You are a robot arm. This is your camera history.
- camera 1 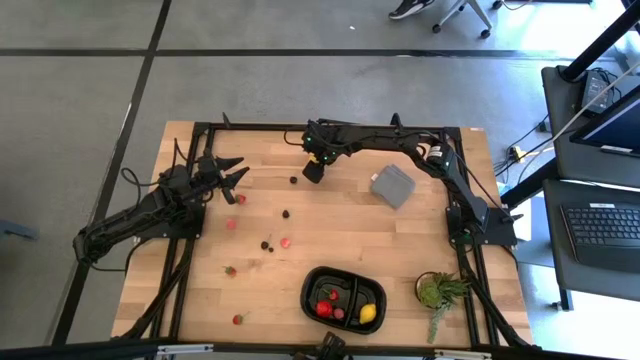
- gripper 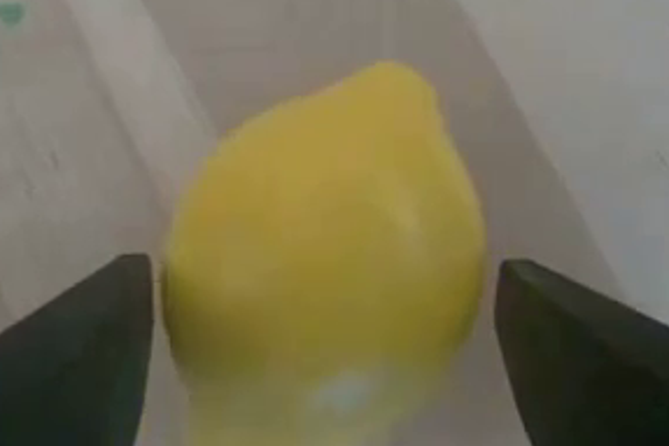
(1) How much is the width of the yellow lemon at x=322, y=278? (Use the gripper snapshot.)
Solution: 4.6 cm
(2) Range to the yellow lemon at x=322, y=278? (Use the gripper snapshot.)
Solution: 9.5 cm
